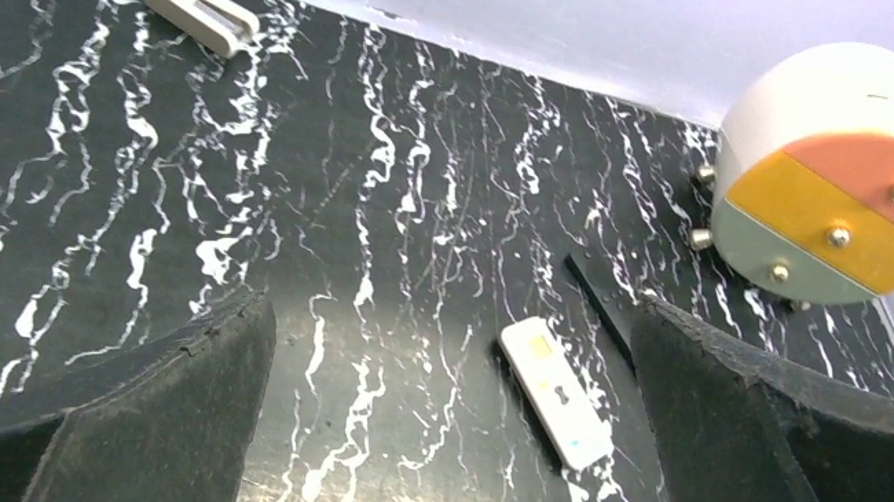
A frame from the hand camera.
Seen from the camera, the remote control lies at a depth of 50.4 cm.
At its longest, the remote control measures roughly 13.2 cm.
